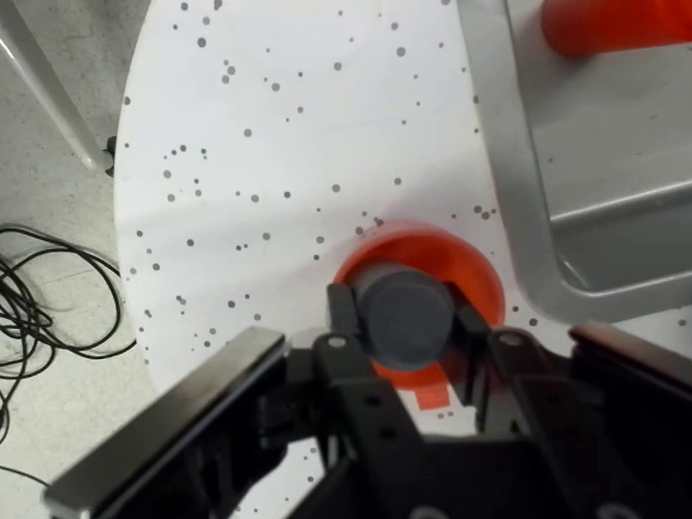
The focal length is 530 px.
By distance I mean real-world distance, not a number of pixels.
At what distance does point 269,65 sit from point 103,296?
777 mm

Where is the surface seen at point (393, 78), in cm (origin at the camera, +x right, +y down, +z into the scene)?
(1.6, -6.3, 18.5)

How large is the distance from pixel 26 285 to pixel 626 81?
2.982 feet

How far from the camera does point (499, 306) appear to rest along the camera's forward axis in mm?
182

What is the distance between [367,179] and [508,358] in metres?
0.095

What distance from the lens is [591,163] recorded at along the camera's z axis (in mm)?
246

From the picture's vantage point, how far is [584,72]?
0.781 feet

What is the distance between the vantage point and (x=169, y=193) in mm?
205

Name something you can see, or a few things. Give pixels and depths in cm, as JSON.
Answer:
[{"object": "bench", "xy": [281, 158], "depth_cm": 19.8}, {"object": "orange cup", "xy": [475, 280], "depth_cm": 18.4}, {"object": "sink", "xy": [626, 130], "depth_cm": 24.3}, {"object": "grey cylindrical block", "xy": [409, 317], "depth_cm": 15.3}]

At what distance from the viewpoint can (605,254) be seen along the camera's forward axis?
0.716ft

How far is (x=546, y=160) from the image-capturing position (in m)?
0.247

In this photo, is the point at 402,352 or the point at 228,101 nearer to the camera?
the point at 402,352

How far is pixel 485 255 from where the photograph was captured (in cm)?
20.1

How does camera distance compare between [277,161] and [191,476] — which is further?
[277,161]

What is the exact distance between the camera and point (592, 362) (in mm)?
125

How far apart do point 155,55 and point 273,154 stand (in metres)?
0.056

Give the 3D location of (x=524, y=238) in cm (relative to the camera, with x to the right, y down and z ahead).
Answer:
(6.1, -0.7, 18.8)

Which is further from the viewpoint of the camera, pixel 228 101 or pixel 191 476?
pixel 228 101
